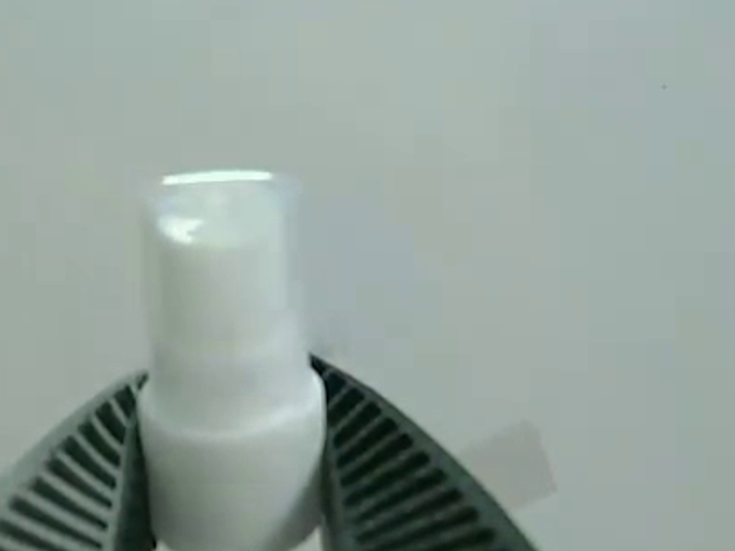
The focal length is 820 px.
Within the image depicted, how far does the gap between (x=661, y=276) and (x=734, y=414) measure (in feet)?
0.343

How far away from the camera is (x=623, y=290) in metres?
0.514

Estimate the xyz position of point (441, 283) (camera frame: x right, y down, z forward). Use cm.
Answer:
(4.4, 0.5, 49.4)

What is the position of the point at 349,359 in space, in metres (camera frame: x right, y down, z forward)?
(-0.011, 0.050, 0.487)

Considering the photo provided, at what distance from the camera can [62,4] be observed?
0.427 metres

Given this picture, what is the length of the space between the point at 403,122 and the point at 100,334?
0.688ft

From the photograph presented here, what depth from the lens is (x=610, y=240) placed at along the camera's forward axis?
0.505 meters

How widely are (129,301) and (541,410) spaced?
25.9 cm

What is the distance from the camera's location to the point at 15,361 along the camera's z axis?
436 millimetres

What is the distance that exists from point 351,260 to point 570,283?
135 mm

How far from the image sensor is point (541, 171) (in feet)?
1.605

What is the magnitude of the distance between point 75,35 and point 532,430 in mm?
353

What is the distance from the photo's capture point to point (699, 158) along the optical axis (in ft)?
1.621

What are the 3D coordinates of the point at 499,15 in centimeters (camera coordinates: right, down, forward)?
(7.1, -14.1, 45.5)

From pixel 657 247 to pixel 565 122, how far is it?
0.097 meters

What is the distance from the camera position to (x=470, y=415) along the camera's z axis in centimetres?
50.8

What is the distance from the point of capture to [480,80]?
47.2 cm

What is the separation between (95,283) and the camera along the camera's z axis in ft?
1.453
